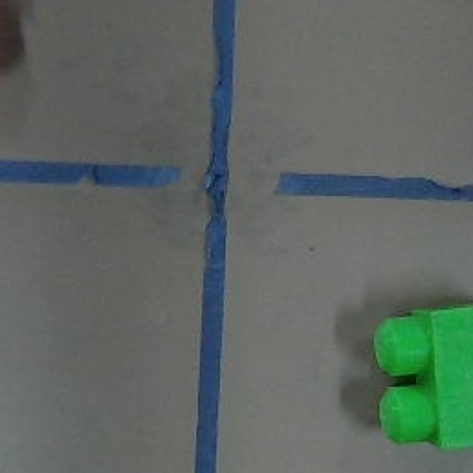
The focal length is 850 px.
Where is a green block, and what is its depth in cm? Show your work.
Pixel: (455, 354)
Edges: (444, 308), (452, 447)
Size in the image = √((452 − 444)² + (447 − 308)²) = 139 px
Physical size ≈ 6.2 cm
Distance = focal length × physical size / size in the image = 850 × 6.2 / 139 = 37.9 cm
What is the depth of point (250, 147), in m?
0.40
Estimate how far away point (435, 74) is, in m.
0.40
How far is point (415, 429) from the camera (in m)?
0.38
